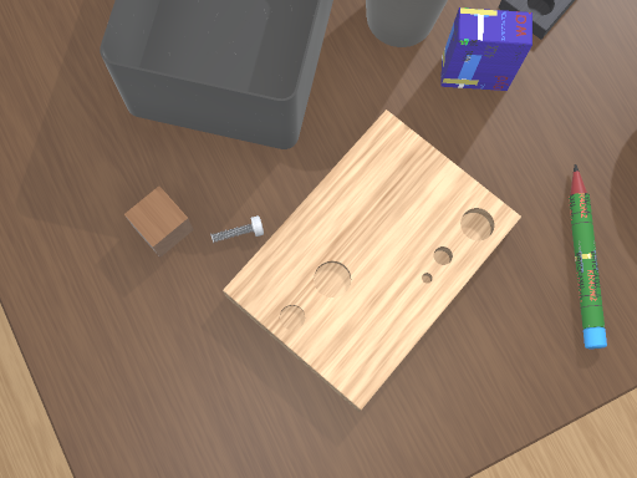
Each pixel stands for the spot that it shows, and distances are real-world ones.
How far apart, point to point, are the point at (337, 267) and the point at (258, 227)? About 6.8 cm
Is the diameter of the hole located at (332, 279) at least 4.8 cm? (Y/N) N
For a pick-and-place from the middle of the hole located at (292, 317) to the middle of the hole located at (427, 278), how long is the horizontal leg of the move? About 10.4 cm
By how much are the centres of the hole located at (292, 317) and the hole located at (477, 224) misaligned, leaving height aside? About 15.6 cm
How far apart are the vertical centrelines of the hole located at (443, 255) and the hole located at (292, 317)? About 12.1 cm
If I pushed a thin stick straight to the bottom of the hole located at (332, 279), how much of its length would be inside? About 0.6 cm
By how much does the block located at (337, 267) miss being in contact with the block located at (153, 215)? About 5.4 cm
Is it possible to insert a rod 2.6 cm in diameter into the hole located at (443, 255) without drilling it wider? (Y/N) N
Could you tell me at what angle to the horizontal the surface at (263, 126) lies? About 90 degrees
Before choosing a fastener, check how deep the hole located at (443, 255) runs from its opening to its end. About 1.3 cm
